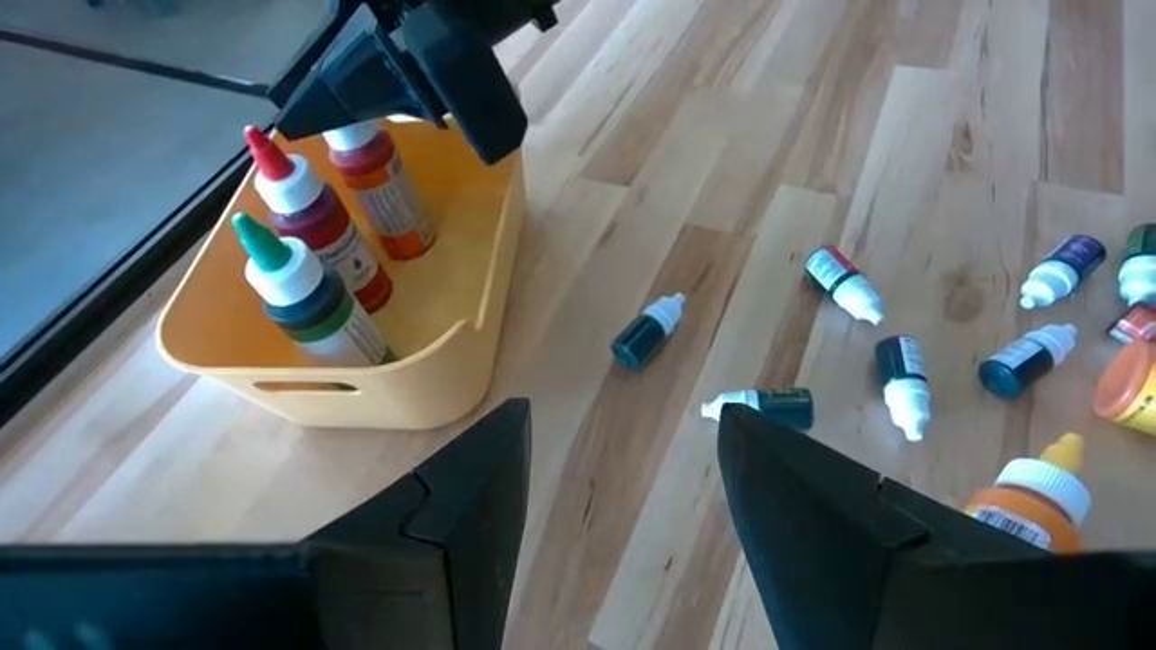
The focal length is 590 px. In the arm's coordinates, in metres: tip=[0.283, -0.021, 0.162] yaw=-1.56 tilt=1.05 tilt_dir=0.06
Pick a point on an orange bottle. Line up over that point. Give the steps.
Orange bottle: pixel (1037, 502)
Where the gripper would land: (644, 639)
Error right in the image ≈ 0.145 m
Error up in the image ≈ 0.031 m
Image right, in the arm's axes = (cos(yaw), sin(yaw)) = (cos(-1.56), sin(-1.56)) = (0.011, -1.000)
Image up, in the arm's axes = (-sin(yaw), cos(yaw)) = (1.000, 0.011)
Move = error right * image right + error up * image up = 0.145 * (0.011, -1.000) + 0.031 * (1.000, 0.011) = (0.033, -0.145) m
New position = tip + move = (0.283, -0.021) + (0.033, -0.145) = (0.316, -0.166) m
Length of the move = sqrt(0.033^2 + (-0.145)^2) = 0.149 m
Lined up already (within 0.02 m)? 0.149 >= 0.02, so no
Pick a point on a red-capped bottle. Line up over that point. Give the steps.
Red-capped bottle: pixel (311, 217)
Where the gripper would land: (644, 639)
Error right in the image ≈ -0.152 m
Error up in the image ≈ 0.176 m
Image right, in the arm's axes = (cos(yaw), sin(yaw)) = (cos(-1.56), sin(-1.56)) = (0.011, -1.000)
Image up, in the arm's axes = (-sin(yaw), cos(yaw)) = (1.000, 0.011)
Move = error right * image right + error up * image up = -0.152 * (0.011, -1.000) + 0.176 * (1.000, 0.011) = (0.174, 0.154) m
New position = tip + move = (0.283, -0.021) + (0.174, 0.154) = (0.457, 0.133) m
Length of the move = sqrt(0.174^2 + 0.154^2) = 0.232 m
Lined up already (within 0.02 m)? 0.232 >= 0.02, so no
